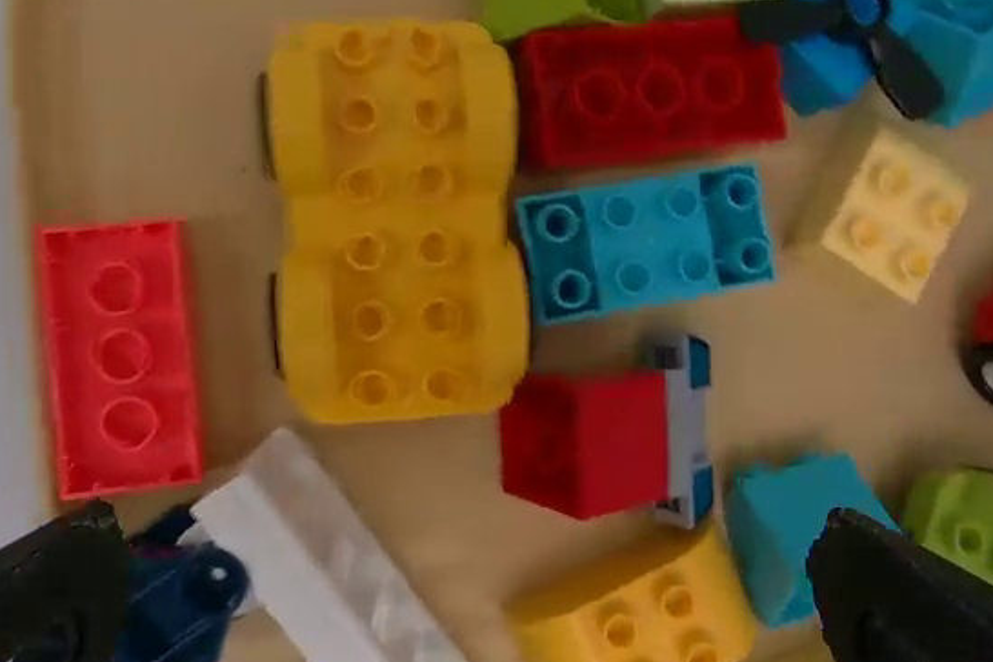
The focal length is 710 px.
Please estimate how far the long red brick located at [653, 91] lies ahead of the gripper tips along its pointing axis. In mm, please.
Roughly 115 mm

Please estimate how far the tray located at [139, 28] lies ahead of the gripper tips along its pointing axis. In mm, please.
Roughly 124 mm

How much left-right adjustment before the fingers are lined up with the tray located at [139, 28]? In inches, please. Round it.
3 in left

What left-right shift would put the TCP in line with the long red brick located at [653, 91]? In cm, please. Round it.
5 cm right

